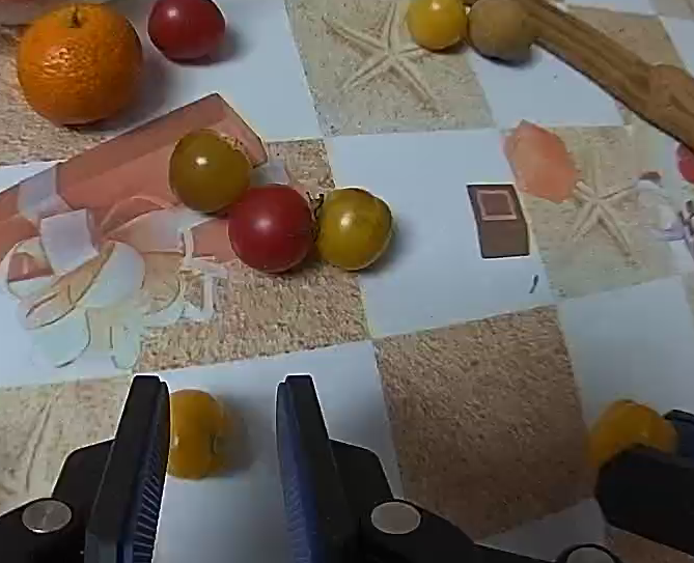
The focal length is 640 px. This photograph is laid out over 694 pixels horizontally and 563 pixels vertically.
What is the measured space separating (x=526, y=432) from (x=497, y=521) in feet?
0.091

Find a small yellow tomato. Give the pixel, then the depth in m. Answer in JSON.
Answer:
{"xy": [197, 432], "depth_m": 0.147}

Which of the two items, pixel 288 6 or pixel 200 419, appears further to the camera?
pixel 288 6

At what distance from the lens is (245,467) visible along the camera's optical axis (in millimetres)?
159

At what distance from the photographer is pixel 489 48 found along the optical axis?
0.220 m

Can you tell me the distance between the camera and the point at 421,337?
185 millimetres

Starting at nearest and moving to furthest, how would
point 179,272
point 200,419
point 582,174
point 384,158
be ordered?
point 200,419 < point 179,272 < point 384,158 < point 582,174

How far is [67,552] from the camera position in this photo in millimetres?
74

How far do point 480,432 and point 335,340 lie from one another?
0.168 feet

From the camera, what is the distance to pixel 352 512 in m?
0.087

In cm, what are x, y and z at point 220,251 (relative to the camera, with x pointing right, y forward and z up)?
(-3.5, 17.5, 0.8)

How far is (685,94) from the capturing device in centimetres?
25.0

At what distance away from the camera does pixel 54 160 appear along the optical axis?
16.7cm

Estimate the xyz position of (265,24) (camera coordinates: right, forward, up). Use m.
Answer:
(-0.026, 0.204, 0.087)

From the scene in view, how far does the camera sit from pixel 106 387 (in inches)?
6.08

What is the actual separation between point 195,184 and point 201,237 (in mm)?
18

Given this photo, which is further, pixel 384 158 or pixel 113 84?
pixel 384 158

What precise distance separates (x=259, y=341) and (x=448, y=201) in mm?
76
